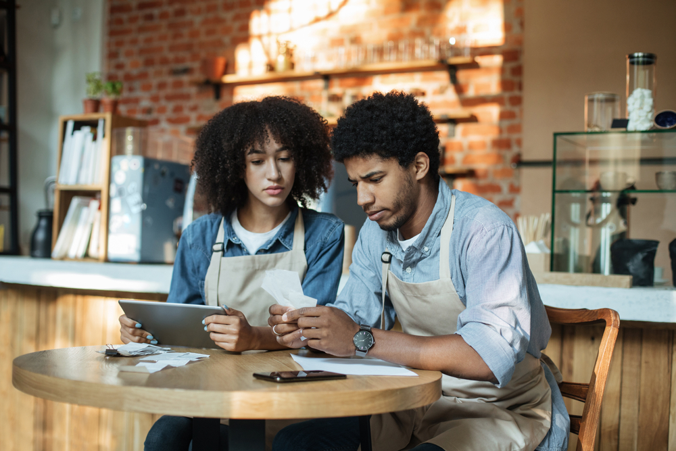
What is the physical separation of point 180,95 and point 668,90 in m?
3.40

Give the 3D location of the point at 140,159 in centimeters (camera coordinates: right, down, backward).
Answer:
(-79, -26, -236)

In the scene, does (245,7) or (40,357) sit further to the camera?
(245,7)

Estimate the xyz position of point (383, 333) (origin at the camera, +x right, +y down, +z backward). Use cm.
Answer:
(9, 21, -112)

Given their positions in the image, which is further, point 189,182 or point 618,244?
point 189,182

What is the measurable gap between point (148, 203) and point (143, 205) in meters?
0.02

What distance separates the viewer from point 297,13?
4324mm

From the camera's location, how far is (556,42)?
378 cm

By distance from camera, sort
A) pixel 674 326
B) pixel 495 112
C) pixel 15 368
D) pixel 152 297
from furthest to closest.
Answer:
pixel 495 112 > pixel 152 297 > pixel 674 326 > pixel 15 368

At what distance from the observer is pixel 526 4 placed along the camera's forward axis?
150 inches

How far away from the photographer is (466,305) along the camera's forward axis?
123 centimetres

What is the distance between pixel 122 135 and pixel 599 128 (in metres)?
1.83

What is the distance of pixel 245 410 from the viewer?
0.85m

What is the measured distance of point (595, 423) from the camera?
1265 mm

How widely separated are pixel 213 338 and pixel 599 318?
85 cm

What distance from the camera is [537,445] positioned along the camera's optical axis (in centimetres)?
123

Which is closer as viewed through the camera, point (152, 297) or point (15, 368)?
point (15, 368)

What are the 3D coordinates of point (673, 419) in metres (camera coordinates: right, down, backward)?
(0.94, 0.54, -1.65)

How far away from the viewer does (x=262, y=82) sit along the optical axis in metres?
4.41

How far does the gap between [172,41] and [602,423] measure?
13.6 ft

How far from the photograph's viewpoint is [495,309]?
1.13 meters

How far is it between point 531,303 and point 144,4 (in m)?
4.41

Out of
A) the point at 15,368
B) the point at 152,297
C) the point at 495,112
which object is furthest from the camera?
the point at 495,112
